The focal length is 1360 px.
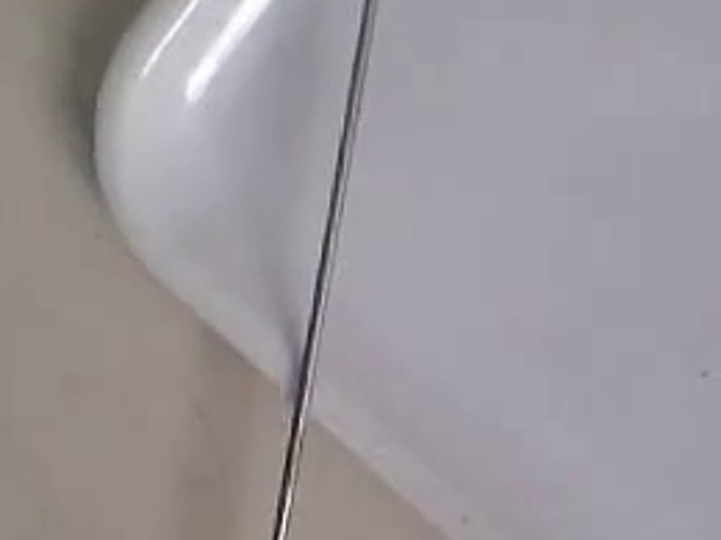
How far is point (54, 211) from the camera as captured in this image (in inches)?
10.16

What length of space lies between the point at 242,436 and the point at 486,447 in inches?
1.79

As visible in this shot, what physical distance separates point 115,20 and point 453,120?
2.59 inches

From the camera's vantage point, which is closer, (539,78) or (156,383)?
(539,78)

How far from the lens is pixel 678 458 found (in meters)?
0.231

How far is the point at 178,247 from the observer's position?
0.810ft

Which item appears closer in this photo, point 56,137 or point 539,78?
point 539,78

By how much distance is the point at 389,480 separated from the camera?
0.790 ft

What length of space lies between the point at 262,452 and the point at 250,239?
0.039 metres

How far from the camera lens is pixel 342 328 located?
244 millimetres

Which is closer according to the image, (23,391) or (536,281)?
(536,281)

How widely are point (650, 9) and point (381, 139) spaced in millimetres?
51

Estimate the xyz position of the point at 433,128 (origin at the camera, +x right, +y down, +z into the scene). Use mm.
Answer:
(13, -25, 238)

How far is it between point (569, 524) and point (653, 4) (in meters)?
0.090

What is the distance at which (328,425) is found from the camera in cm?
24.2

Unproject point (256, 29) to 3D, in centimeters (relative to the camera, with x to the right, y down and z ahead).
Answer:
(-1.8, -4.3, 24.5)

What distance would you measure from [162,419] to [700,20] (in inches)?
4.71

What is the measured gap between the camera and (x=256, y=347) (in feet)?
0.800

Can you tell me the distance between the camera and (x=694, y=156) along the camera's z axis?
22.8 cm

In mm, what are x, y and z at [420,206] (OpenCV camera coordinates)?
(10, -11, 239)

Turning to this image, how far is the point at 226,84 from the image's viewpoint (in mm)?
247
